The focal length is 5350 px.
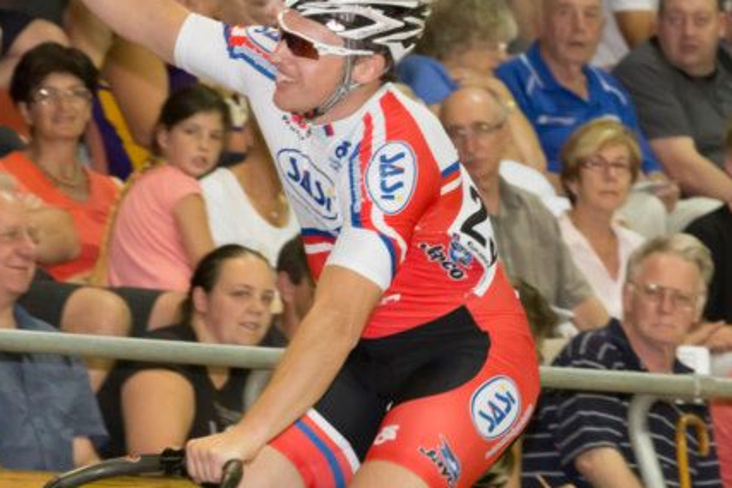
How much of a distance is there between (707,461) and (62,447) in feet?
9.81

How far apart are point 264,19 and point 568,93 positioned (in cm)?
174

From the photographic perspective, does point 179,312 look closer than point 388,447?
No

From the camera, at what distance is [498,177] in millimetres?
18962

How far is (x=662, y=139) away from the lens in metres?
22.3

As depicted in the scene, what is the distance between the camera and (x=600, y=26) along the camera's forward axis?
21.7 m

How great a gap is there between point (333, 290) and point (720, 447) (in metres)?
4.71

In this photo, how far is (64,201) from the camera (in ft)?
59.5

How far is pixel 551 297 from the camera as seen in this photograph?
19.0 metres

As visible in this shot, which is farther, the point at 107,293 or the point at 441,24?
the point at 441,24

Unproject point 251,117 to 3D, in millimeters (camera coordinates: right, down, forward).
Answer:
(-430, -475, 20055)

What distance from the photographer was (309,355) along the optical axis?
1119 centimetres

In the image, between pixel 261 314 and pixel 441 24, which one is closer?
pixel 261 314

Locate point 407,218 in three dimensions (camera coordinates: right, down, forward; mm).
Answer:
(91, -57, 11790)

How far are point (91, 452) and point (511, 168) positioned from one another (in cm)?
643

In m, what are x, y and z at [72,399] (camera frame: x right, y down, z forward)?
(-0.74, 0.39, 13.54)

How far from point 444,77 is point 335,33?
8.31m

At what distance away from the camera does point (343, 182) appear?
1185cm

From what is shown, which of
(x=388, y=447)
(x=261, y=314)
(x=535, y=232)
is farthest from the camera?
(x=535, y=232)

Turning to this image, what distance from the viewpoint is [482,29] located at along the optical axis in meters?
20.5

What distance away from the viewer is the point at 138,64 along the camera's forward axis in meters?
20.0

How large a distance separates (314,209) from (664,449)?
12.2 feet

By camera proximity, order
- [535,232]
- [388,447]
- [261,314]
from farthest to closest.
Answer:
[535,232] > [261,314] > [388,447]
